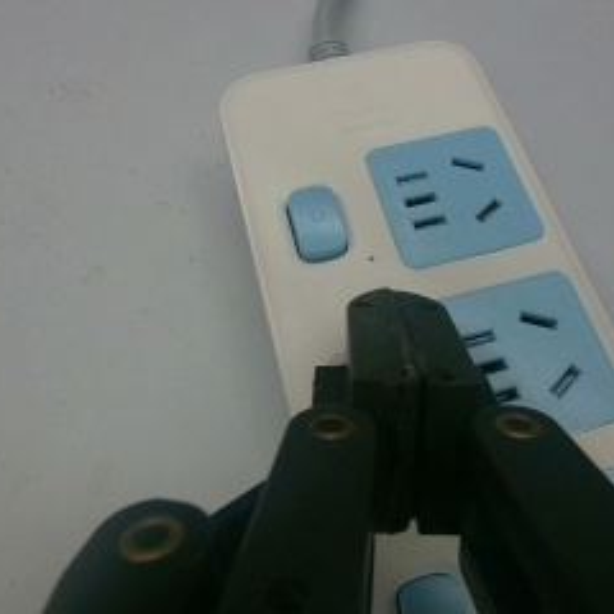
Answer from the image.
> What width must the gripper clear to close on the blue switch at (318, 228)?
Approximately 1.1 centimeters.
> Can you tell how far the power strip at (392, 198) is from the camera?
Its depth is about 13.0 centimeters.
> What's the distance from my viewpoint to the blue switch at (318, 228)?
Maybe 12.4 centimeters.
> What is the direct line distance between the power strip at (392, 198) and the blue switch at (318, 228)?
The distance is about 2.0 centimeters.
